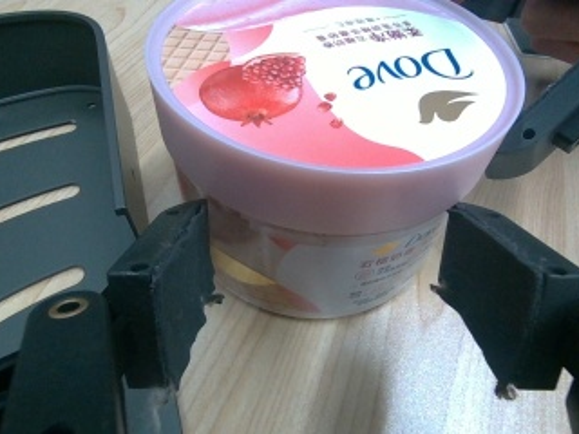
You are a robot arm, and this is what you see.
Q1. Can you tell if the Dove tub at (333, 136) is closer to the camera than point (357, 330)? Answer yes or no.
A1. Yes.

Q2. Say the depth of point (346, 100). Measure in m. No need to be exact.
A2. 0.09

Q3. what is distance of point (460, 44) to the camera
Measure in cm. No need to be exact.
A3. 11

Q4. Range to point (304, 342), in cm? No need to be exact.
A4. 13

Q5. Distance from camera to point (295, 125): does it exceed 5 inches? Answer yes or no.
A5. No.

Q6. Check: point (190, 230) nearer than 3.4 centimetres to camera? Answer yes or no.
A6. No.

